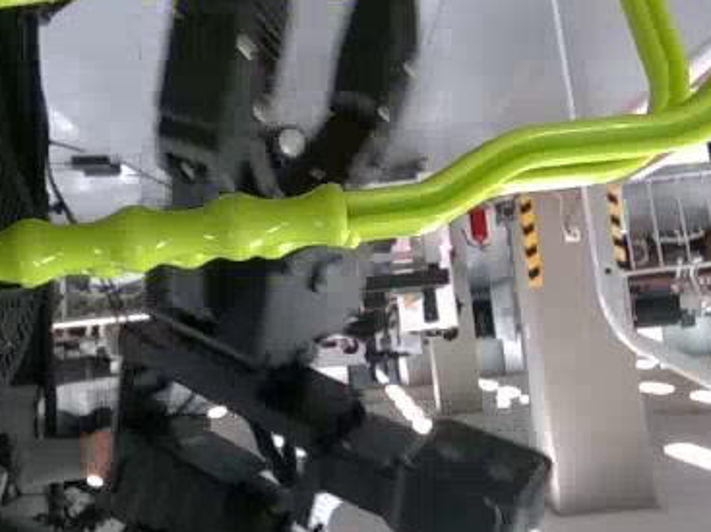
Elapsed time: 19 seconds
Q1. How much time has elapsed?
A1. 19 seconds have elapsed.

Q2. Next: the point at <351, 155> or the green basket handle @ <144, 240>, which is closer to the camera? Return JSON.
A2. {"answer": "green basket handle @ <144, 240>"}

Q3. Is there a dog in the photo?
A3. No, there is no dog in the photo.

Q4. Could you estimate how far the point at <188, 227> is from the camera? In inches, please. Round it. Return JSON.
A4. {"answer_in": 6}

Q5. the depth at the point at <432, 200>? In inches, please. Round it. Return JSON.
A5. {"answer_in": 6}

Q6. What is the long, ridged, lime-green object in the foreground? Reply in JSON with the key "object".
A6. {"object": "handle"}

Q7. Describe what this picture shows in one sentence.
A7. A bright lime-green handle with a ridged grip stretches across the view in front of blurry black robotic equipment, with a large indoor workspace and bright lights in the background.

